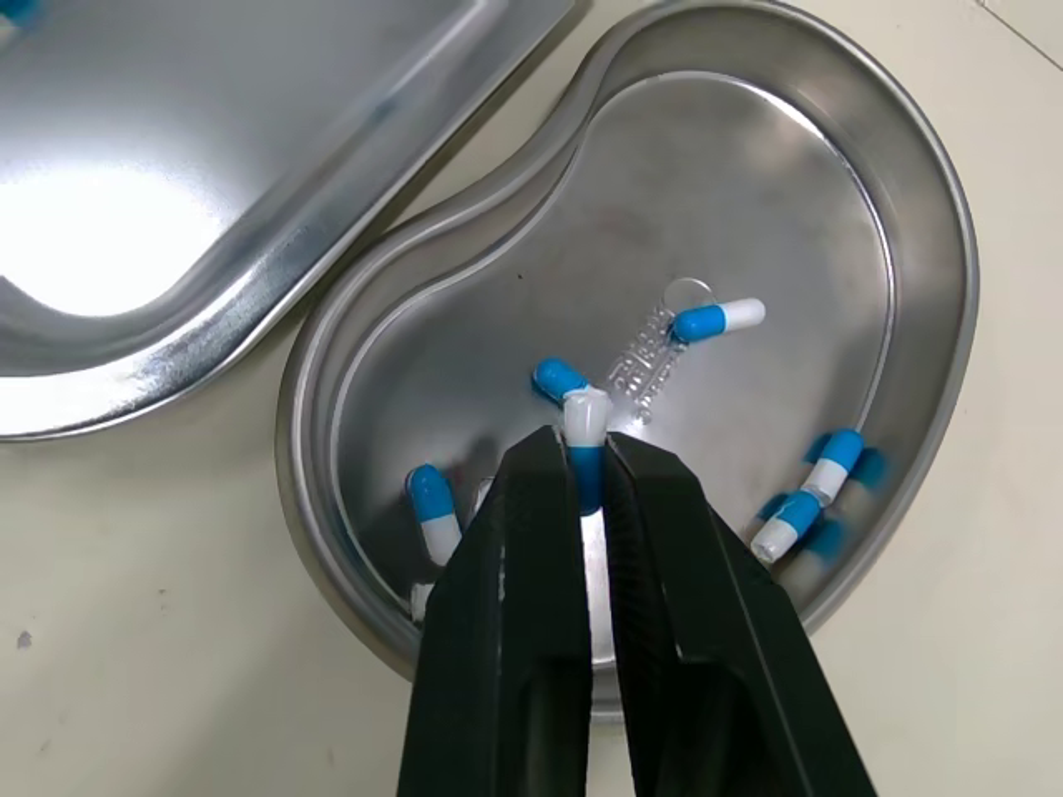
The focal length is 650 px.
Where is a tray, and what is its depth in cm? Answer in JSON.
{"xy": [728, 153], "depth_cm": 17.1}
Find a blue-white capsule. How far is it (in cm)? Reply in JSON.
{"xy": [706, 322], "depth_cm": 15.4}
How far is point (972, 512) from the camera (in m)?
0.164
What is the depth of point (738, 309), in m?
0.160
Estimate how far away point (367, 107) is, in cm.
15.3
